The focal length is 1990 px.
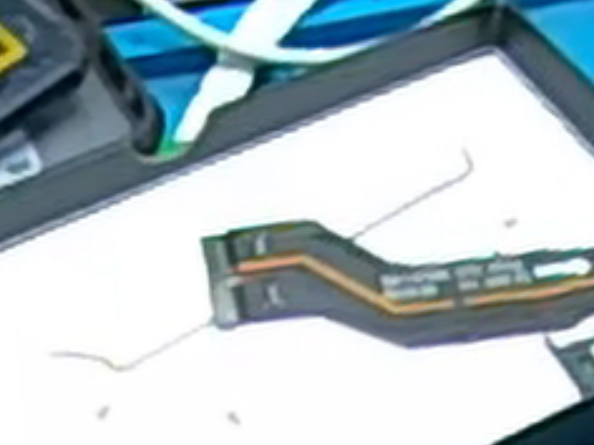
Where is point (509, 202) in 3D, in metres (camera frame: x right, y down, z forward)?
(0.046, -0.004, 0.444)

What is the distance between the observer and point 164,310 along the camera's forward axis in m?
0.418

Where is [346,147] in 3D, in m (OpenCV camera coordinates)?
(0.011, -0.017, 0.448)

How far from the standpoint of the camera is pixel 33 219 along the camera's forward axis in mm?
426

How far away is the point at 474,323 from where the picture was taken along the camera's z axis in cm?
42.3

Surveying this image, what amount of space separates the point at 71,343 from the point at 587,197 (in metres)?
0.120

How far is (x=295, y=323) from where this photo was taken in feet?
1.374

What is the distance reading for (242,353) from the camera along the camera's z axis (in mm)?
413

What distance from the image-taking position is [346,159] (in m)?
0.446

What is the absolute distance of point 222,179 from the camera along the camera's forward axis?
437 mm

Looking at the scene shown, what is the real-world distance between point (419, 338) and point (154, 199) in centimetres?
6.5

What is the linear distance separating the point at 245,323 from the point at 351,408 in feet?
0.101

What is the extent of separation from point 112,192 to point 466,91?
0.288 feet

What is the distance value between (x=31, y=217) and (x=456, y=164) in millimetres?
97

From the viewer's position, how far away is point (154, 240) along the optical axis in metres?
0.430

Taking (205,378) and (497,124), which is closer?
(205,378)

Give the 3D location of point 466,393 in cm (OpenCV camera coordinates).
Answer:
(3.4, 3.4, 40.5)

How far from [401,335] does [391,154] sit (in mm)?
49

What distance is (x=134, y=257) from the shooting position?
1.399 ft

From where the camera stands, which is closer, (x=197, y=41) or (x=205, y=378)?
(x=205, y=378)
